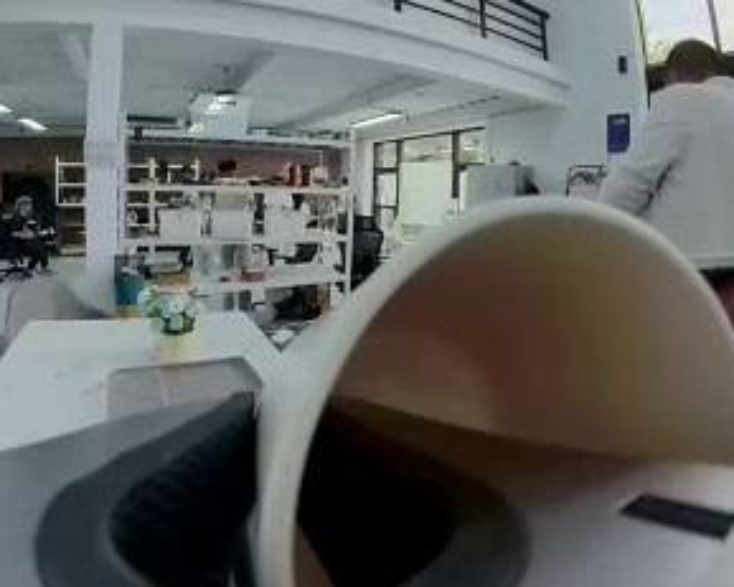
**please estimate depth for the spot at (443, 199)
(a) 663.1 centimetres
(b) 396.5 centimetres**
a

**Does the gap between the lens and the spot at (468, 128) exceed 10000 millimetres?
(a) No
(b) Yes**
a

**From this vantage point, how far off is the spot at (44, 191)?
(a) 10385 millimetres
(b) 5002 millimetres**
b

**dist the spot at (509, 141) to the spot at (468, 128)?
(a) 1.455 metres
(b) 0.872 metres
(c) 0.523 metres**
b

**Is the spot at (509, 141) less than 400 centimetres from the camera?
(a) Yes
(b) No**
b

